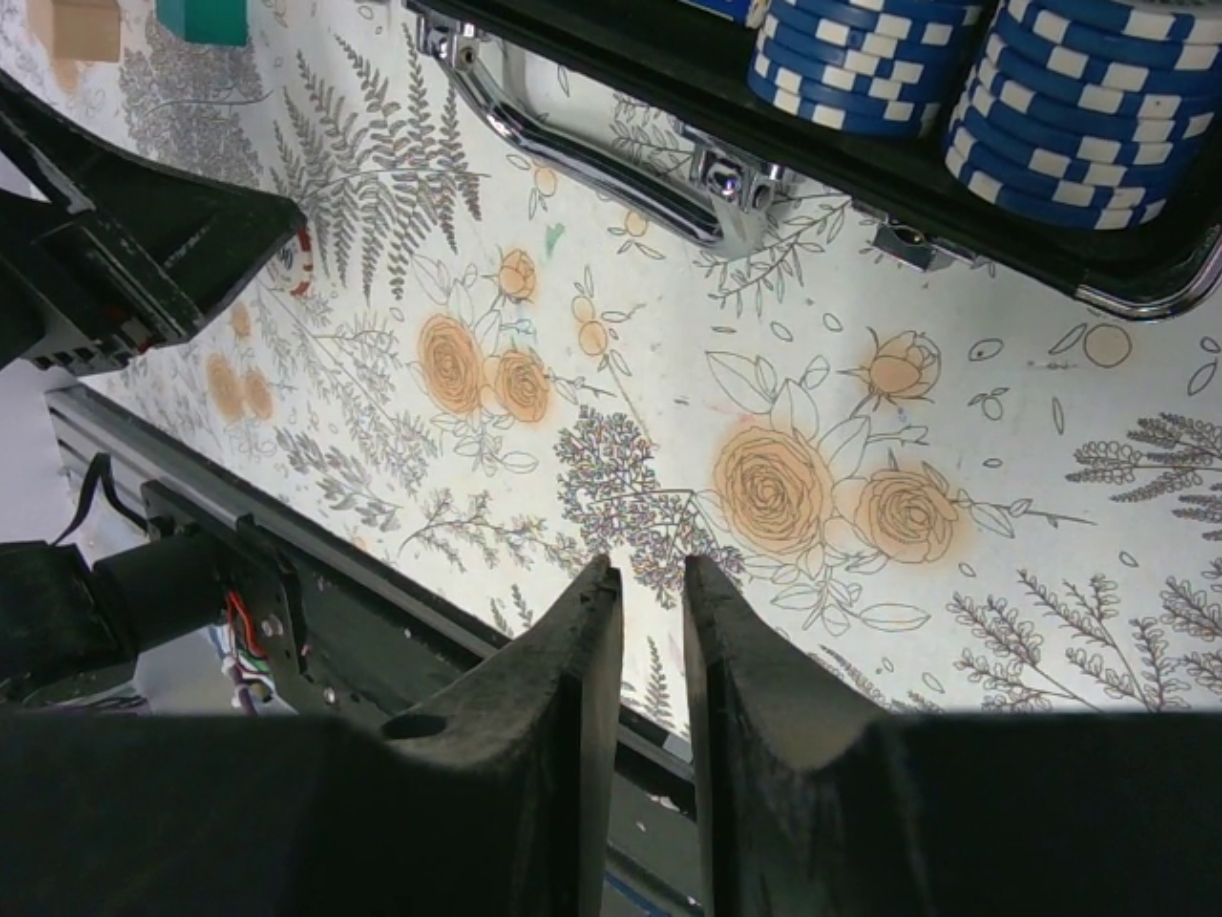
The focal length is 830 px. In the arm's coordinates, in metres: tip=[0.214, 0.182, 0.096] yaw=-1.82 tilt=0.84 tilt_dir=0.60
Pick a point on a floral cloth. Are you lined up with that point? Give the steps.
Floral cloth: pixel (1045, 507)
Where the gripper would land if lowered vertically: (882, 440)
Gap right in the image ≈ 0.041 m
Gap up in the image ≈ -0.008 m
Image right, in the arm's axes = (cos(yaw), sin(yaw)) = (cos(-1.82), sin(-1.82)) = (-0.247, -0.969)
Image up, in the arm's axes = (-sin(yaw), cos(yaw)) = (0.969, -0.247)
Move = gap right * image right + gap up * image up = 0.041 * (-0.247, -0.969) + (-0.008) * (0.969, -0.247) = (-0.018, -0.038) m
New position = tip + move = (0.214, 0.182) + (-0.018, -0.038) = (0.196, 0.144) m
Length of the move = sqrt((-0.018)^2 + (-0.038)^2) = 0.042 m
Lined up (within 0.02 m)? 0.042 >= 0.02, so no
